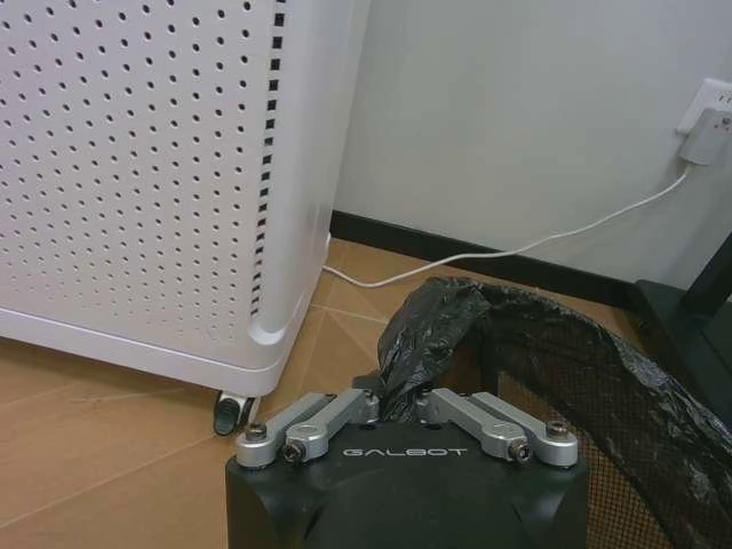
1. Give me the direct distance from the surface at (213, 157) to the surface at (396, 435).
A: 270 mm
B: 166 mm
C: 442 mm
A: 270 mm
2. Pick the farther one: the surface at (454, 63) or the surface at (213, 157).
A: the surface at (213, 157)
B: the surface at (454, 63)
B: the surface at (454, 63)
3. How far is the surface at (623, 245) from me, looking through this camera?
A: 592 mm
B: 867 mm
B: 867 mm
